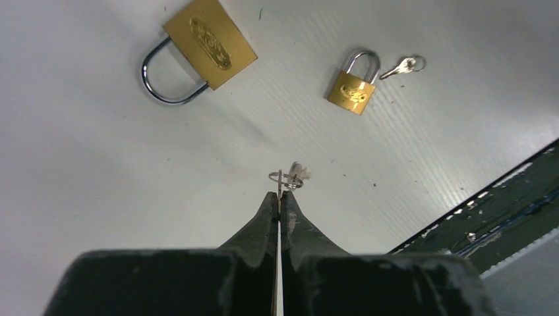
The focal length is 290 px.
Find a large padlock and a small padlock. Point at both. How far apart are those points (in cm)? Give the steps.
Large padlock: pixel (202, 31), depth: about 23.6 cm
Small padlock: pixel (352, 91), depth: about 26.9 cm
Offset in the image plane: about 13.9 cm
Depth offset = 26.9 - 23.6 = 3.3 cm
Distance = sqrt(offset in the image plane^2 + depth offset^2) = sqrt(13.9^2 + 3.3^2) = 14.3 cm
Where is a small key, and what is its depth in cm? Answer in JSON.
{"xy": [406, 67], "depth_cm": 27.2}
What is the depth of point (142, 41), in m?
0.249
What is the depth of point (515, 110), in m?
0.299
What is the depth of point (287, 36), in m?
0.256
